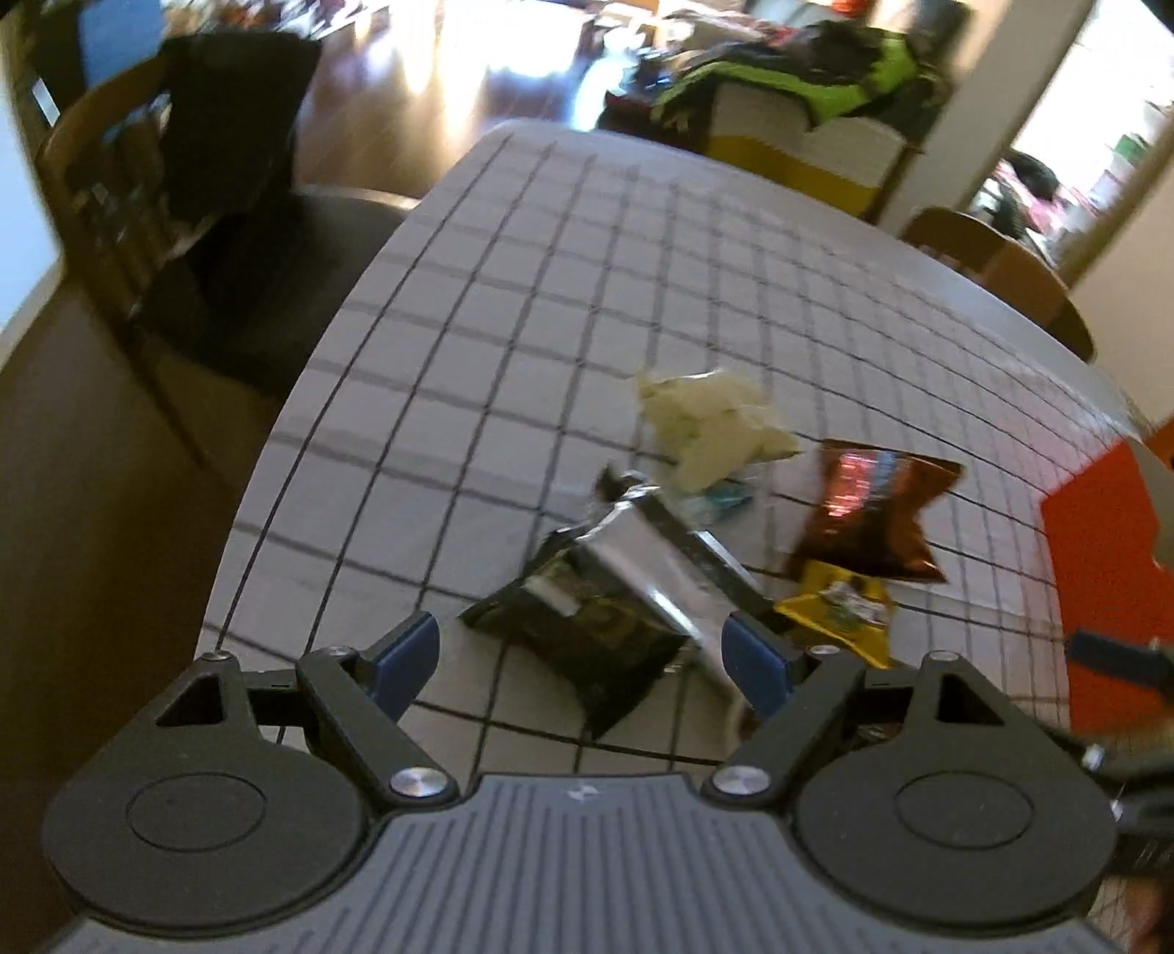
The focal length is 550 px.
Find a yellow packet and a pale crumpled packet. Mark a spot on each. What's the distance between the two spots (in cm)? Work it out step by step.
Yellow packet: pixel (844, 610), depth: about 21.6 cm
Pale crumpled packet: pixel (705, 426), depth: about 24.8 cm
Offset across the image: about 10.0 cm
Depth offset = 24.8 - 21.6 = 3.2 cm
Total distance = sqrt(offset across the image^2 + depth offset^2) = sqrt(10.0^2 + 3.2^2) = 10.5 cm
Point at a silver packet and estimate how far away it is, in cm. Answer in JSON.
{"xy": [661, 566], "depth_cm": 22.7}
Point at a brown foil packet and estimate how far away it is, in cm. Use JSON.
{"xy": [874, 514], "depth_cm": 23.5}
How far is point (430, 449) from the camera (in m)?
0.253
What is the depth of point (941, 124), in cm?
139.4
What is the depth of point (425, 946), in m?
0.034
